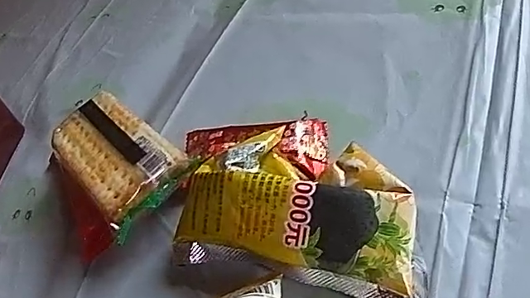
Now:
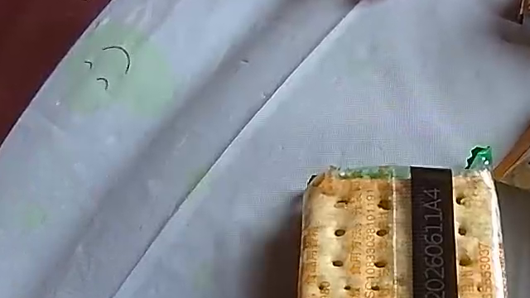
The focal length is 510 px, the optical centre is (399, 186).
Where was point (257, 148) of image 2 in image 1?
out of view
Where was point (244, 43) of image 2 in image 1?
out of view
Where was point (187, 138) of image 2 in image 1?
out of view
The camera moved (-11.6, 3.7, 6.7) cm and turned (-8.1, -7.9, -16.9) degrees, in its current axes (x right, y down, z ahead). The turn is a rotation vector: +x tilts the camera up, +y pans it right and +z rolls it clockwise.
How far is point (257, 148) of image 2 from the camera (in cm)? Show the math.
Match in image 1: out of view, so can't triangulate
Depth by eye ~ 15.2 cm
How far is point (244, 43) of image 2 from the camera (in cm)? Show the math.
Match in image 1: out of view, so can't triangulate
Depth by eye ~ 17.9 cm
